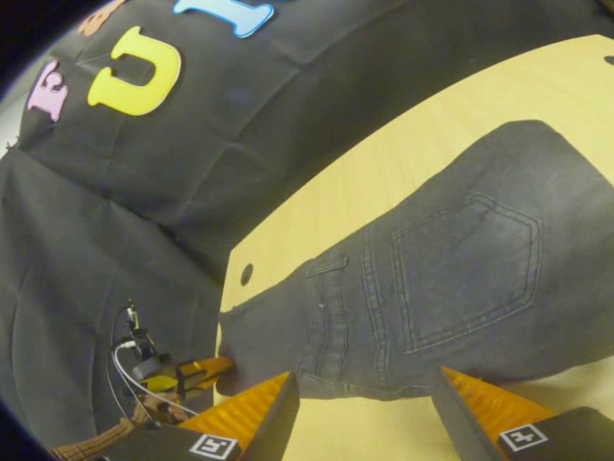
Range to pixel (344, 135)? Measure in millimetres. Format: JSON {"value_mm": 637}
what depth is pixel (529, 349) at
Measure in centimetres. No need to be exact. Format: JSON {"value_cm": 10}
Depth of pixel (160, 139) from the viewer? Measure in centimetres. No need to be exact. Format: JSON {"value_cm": 69}
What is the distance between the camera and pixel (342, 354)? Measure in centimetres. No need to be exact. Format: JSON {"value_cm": 22}
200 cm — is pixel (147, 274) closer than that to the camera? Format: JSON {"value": true}
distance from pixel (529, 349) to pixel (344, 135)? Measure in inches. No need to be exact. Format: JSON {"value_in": 25}
